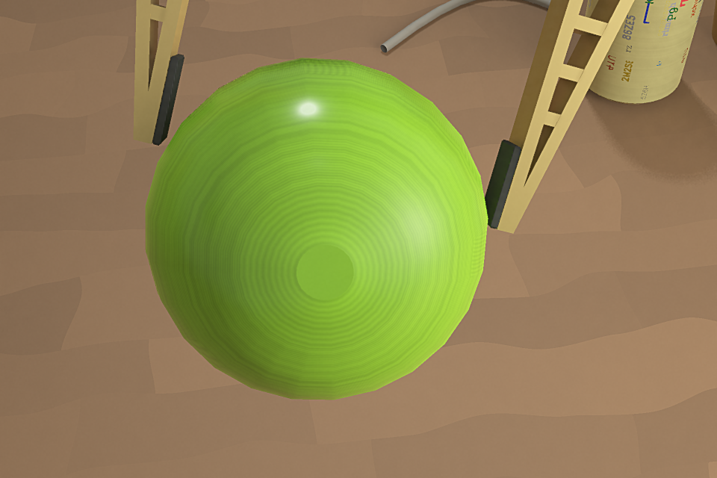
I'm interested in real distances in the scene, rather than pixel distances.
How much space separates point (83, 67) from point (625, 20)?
372 mm

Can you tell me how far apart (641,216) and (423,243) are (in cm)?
36.4

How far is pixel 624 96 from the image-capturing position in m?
0.57

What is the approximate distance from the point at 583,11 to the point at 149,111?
0.51 metres

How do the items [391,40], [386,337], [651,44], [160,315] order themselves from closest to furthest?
[386,337] < [160,315] < [651,44] < [391,40]

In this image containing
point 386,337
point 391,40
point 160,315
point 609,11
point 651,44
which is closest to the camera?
point 386,337

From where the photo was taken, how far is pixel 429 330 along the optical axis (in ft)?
0.63

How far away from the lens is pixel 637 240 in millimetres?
501

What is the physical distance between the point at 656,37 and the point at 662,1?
2.5cm

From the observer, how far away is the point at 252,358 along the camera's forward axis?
0.19 m

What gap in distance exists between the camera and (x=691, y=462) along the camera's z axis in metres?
0.41

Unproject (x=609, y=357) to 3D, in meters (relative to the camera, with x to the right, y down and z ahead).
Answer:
(0.129, 0.061, 0.451)

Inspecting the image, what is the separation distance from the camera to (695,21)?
0.54 m

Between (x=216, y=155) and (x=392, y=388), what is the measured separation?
283mm

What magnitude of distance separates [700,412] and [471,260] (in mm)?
285

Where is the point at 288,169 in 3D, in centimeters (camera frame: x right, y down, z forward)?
(-1.4, -1.4, 17.6)

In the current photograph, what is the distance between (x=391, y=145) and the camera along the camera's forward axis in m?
0.18

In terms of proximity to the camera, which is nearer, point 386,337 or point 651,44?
point 386,337

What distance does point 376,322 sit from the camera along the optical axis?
183mm

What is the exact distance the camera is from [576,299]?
47.6 centimetres

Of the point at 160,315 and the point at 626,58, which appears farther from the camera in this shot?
the point at 626,58

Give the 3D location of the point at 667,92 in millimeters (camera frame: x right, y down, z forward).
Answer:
(200, -95, 569)

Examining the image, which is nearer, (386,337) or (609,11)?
(386,337)
